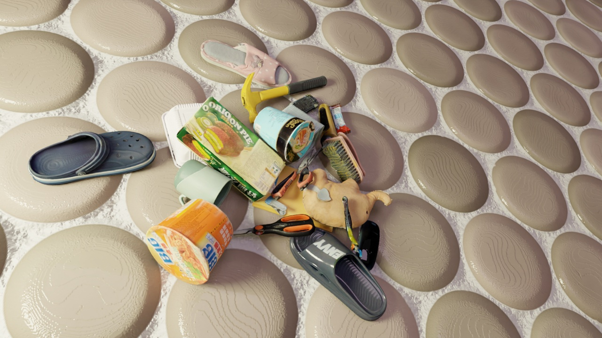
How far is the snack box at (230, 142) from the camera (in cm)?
99.6
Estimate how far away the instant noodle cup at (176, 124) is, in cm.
105.4
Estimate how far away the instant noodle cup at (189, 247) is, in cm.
86.6
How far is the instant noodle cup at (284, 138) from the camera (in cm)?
103.5
